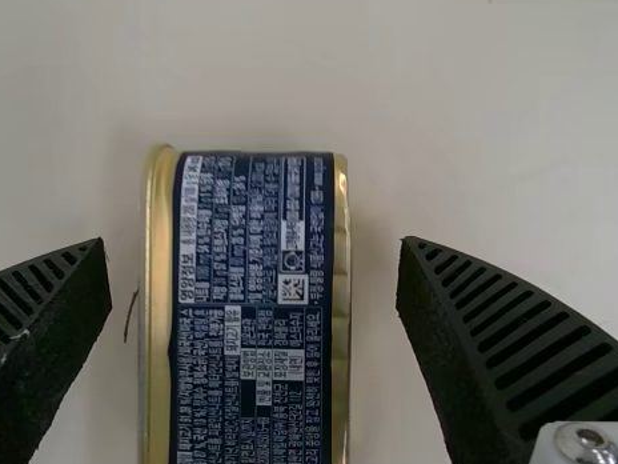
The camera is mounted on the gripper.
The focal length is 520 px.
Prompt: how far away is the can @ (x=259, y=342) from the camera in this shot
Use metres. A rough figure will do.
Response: 0.13

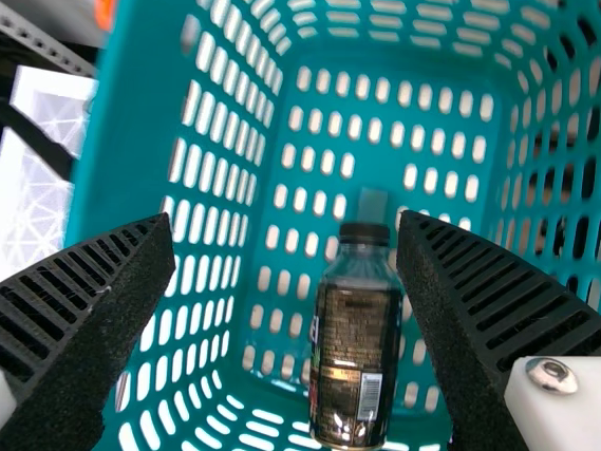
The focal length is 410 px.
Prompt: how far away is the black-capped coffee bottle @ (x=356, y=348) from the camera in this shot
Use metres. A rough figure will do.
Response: 0.30

